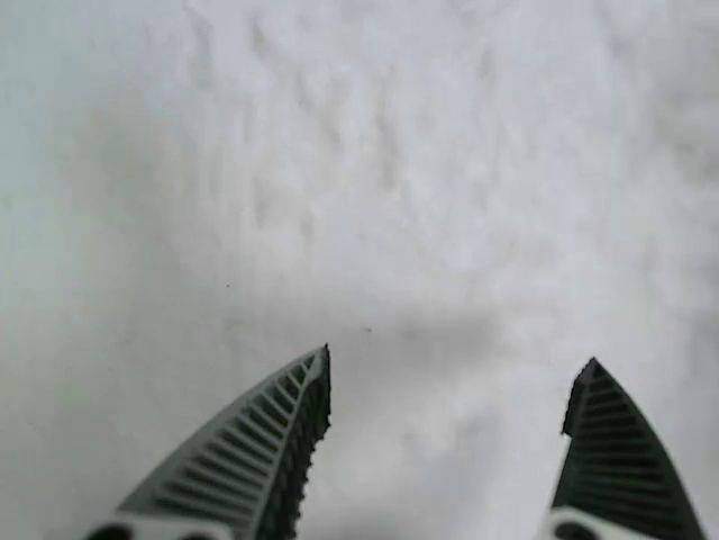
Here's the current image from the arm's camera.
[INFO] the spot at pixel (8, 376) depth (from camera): 18cm
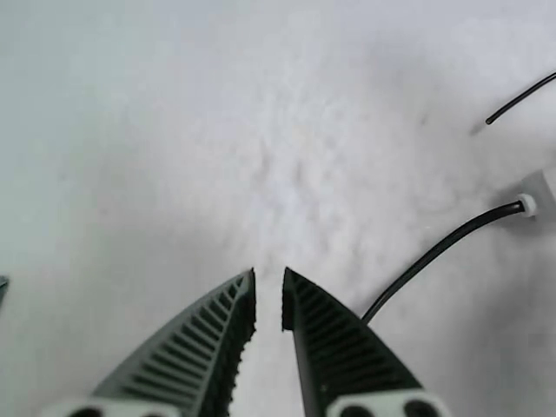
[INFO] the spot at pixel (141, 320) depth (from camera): 20cm
